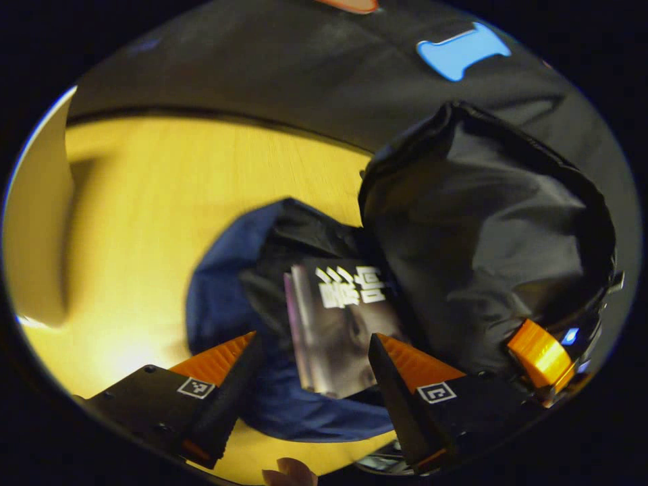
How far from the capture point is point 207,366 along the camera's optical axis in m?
0.08

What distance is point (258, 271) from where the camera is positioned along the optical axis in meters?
0.26

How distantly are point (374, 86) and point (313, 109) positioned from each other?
115 mm

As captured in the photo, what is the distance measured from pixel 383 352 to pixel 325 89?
373mm

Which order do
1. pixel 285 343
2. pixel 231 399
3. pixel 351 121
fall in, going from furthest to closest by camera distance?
pixel 351 121 > pixel 285 343 > pixel 231 399

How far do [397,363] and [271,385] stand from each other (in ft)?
0.64

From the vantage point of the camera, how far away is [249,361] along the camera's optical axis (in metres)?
0.11

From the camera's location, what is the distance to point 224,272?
0.23 metres

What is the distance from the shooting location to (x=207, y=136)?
29.1 centimetres

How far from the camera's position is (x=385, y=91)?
0.893ft

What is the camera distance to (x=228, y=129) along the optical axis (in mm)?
314

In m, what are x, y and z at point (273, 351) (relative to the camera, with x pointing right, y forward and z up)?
(-0.063, 0.231, -0.152)

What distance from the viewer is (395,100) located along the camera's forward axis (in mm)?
299

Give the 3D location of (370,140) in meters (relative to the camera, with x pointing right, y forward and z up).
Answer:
(0.106, 0.436, 0.266)

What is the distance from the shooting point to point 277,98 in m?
0.26

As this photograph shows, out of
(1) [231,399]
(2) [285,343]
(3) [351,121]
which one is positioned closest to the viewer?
(1) [231,399]

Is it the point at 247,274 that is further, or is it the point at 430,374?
the point at 247,274

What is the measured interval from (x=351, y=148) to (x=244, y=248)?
0.40 metres

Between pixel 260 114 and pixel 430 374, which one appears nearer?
pixel 430 374

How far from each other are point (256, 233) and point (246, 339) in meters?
0.16

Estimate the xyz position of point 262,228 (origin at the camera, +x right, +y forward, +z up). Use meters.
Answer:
(-0.075, 0.259, 0.021)

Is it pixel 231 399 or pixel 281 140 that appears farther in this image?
pixel 281 140

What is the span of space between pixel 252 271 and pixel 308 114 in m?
0.30
